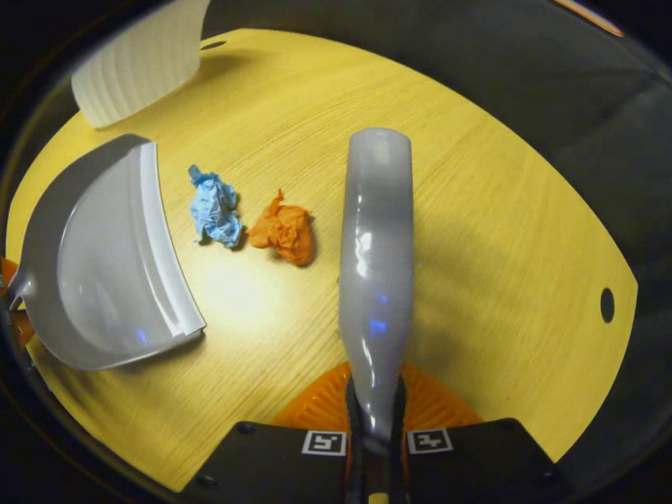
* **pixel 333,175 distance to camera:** 0.185 m
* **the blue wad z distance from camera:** 0.151 m
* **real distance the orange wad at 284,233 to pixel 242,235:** 0.039 m
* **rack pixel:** Not visible
